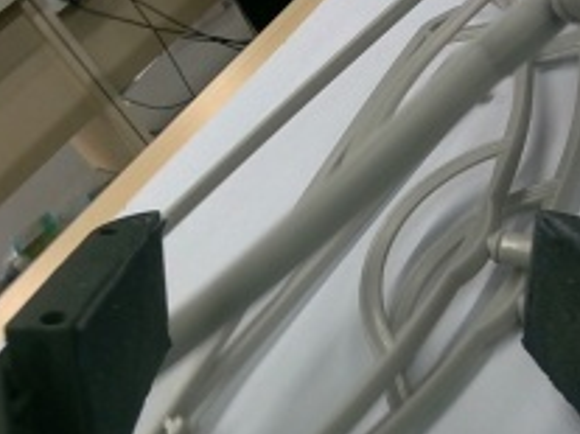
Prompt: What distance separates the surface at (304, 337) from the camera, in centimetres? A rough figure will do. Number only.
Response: 28

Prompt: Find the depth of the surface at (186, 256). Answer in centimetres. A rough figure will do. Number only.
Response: 37

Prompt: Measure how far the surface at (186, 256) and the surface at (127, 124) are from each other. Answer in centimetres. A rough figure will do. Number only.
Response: 146

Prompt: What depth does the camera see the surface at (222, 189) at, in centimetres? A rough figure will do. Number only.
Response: 41

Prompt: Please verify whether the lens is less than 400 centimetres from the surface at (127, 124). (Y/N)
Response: Y

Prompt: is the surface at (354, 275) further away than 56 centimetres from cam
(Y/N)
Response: N

